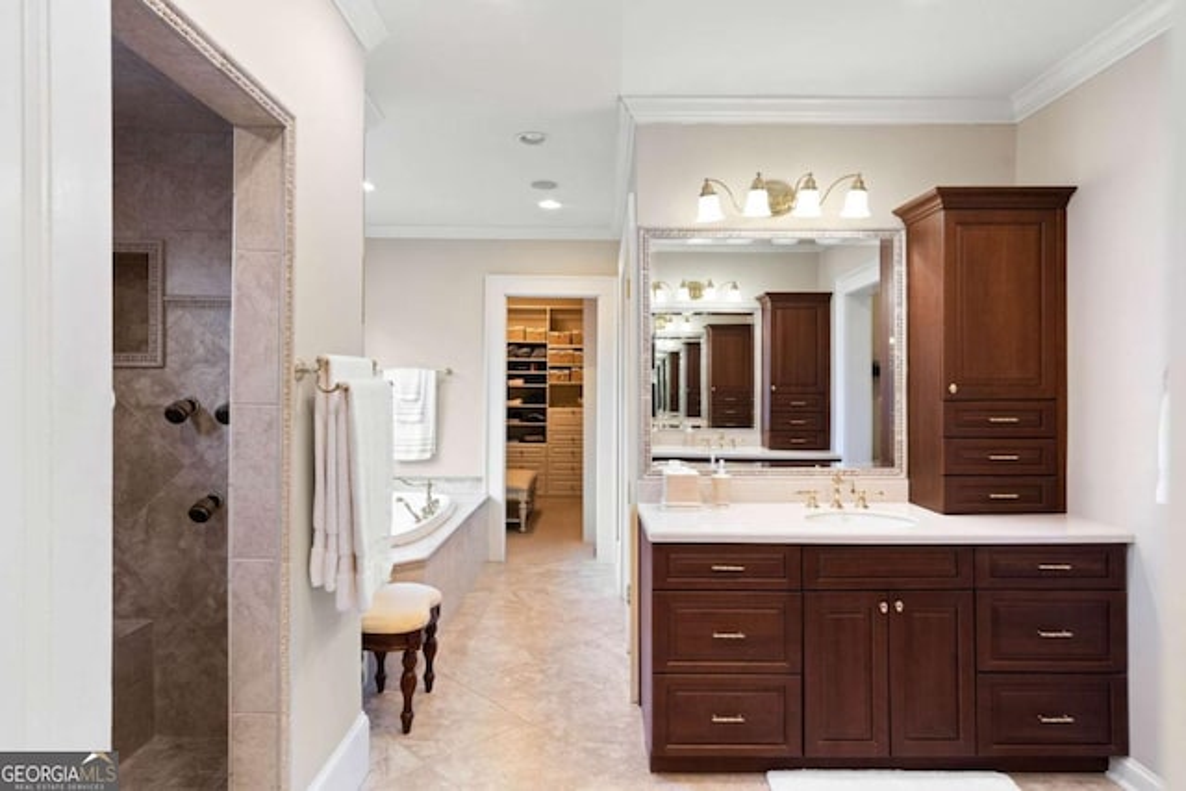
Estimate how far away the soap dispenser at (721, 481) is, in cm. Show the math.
Edge pixels: (721, 458), (721, 505)
Real span ≈ 19.8 cm
Span in pixels = 505 − 458 = 47 px
Focal length ≈ 700 px
Depth = focal length × real span ÷ span in pixels = 700 × 19.8 ÷ 47 = 294.9 cm
